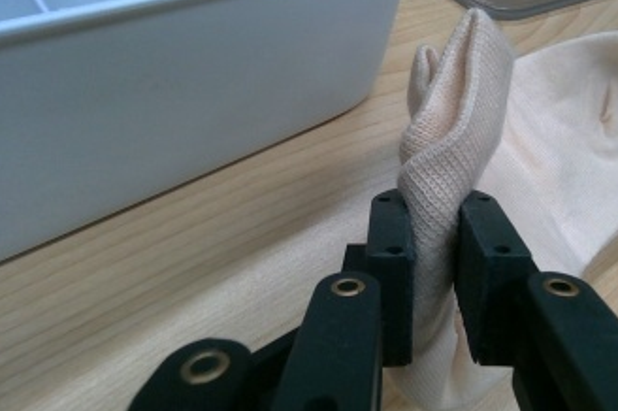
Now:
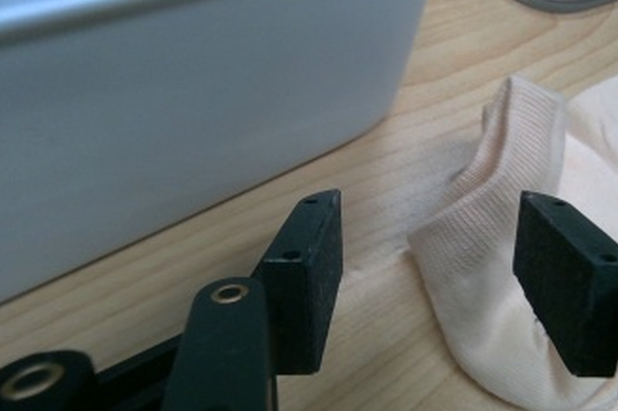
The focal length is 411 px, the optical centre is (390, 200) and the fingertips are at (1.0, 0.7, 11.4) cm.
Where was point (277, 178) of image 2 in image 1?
[287, 140]
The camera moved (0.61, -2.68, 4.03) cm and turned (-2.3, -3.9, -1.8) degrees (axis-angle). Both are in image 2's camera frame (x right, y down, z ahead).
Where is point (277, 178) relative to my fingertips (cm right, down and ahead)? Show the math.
In image 1: (287, 140)
Lens distortion: small
With the camera's turn undone = (287, 140) rotated by (2.3, 3.9, 1.8) degrees = (318, 121)
Disparity in y = 121 − 178 = -57 px
Pixels from centre = 121 − 200 = -79 px
Depth = (focal length × move down − pixels from centre × move ahead) / disparity = (411 × (-2.68) − (-79) × 4.03) / (-57) = (-1101.48 − (-318.37)) / (-57) = -783.11 / (-57) = 13.7 cm
Right of the camera = (x − centre x) × depth / focal length = (277 − 390) × 13.7 / 411 = -3.8 cm
Down from the camera = (y − centre y) × depth / focal length = (178 − 200) × 13.7 / 411 = -0.7 cm
Offset = (right, down, depth) − fingertips = (-3.8, -0.7, 13.7) − (1.0, 0.7, 11.4) = (-4.8, -1.4, 2.3) cm
Between the fingers? no
